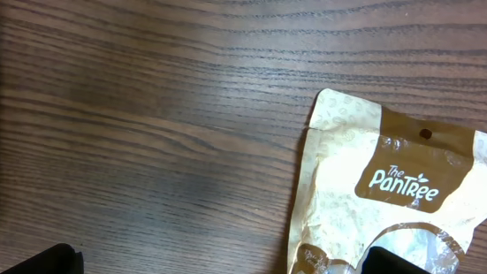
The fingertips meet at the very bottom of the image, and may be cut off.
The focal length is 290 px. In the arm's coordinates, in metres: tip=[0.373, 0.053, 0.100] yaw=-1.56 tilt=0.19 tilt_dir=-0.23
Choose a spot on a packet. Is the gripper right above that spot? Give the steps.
Packet: at (397, 190)
Where the gripper would land: (206, 167)
Gap right in the picture ≈ 0.131 m
Gap up in the picture ≈ -0.012 m
Picture right, in the arm's axes = (cos(yaw), sin(yaw)) = (cos(-1.56), sin(-1.56)) = (0.011, -1.000)
Picture up, in the arm's axes = (-sin(yaw), cos(yaw)) = (1.000, 0.011)
Move = gap right × picture right + gap up × picture up = 0.131 × (0.011, -1.000) + (-0.012) × (1.000, 0.011) = (-0.011, -0.131) m
New position = tip + move = (0.373, 0.053) + (-0.011, -0.131) = (0.362, -0.078) m
Length of the move = √((-0.011)² + (-0.131)²) = 0.131 m
Lined up (within 0.02 m)? 0.131 ≥ 0.02, so no
